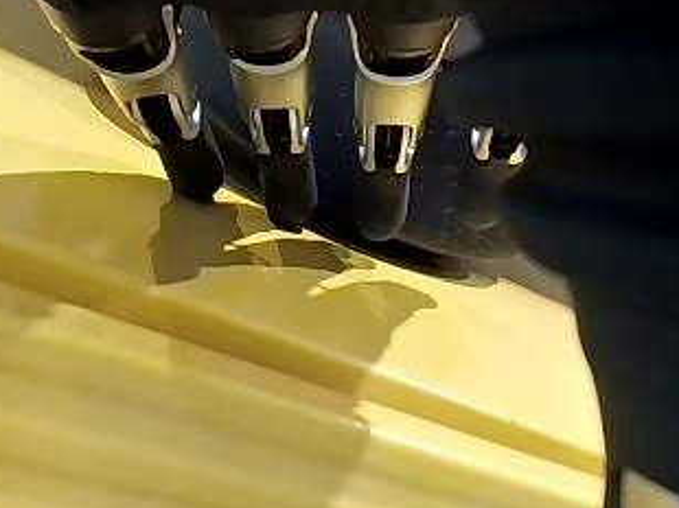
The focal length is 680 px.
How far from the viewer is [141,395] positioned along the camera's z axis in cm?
10.4

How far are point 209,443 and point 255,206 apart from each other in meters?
0.085

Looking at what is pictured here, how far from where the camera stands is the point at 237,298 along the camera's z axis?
0.128 m

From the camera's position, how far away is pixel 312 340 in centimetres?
12.7

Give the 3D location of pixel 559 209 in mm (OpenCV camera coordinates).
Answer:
(19, -4, 62)

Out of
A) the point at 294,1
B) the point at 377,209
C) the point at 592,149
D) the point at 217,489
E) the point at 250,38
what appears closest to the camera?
the point at 592,149

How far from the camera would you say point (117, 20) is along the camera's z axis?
11.6 cm

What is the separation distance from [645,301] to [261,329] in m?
0.076

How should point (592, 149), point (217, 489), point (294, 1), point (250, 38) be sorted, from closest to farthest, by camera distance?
point (592, 149)
point (294, 1)
point (217, 489)
point (250, 38)

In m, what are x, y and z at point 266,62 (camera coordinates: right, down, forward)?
(-0.016, -0.039, 0.152)

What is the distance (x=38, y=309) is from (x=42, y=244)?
1.8cm

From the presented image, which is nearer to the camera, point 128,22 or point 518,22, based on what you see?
point 518,22

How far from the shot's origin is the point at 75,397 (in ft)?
0.333

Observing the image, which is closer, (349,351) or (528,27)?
(528,27)

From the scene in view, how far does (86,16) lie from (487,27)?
0.069 meters

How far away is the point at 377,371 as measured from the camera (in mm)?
128

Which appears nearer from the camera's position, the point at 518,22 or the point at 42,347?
the point at 518,22

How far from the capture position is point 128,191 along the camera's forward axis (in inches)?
5.94

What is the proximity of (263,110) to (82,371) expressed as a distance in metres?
0.082

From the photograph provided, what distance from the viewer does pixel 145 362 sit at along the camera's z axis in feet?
0.340

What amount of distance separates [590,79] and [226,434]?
79 mm

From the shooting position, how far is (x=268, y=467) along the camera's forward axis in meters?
0.114

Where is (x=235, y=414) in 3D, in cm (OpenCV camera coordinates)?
(-1.7, 2.7, 11.0)
